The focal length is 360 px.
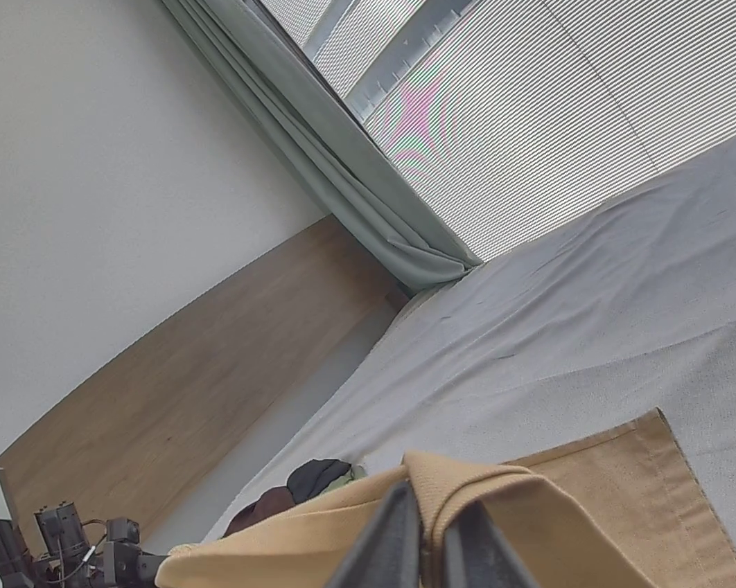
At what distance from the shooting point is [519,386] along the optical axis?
46.4 centimetres

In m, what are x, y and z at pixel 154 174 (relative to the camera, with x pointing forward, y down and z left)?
(1.142, -0.407, 0.749)

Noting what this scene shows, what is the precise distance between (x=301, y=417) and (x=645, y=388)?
3.159 ft

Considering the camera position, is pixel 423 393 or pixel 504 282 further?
pixel 504 282

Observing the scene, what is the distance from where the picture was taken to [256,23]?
3.809 ft

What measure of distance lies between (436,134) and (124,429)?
127.0cm

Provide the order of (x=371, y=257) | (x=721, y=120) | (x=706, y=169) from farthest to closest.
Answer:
1. (x=371, y=257)
2. (x=721, y=120)
3. (x=706, y=169)

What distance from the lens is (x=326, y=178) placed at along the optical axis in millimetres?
1298

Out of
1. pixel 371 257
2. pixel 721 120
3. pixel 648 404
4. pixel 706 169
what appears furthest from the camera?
pixel 371 257

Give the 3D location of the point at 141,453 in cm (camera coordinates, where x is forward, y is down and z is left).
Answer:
(81.3, 39.9, 59.0)

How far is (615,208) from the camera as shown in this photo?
0.74 metres

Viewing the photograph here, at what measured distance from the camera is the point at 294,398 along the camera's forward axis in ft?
3.57

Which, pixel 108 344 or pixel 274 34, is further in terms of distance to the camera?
pixel 274 34

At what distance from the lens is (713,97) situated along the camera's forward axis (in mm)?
608

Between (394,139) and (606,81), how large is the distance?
0.72 metres

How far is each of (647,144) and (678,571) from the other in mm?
1066

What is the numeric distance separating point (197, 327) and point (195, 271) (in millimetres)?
197

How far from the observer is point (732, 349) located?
229 mm

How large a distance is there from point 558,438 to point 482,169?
975mm

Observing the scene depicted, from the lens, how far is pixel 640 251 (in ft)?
1.65

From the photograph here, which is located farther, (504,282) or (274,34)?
(274,34)

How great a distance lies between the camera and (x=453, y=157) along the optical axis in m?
1.14

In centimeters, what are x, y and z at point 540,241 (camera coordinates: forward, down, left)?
(97.0, -15.7, -50.3)
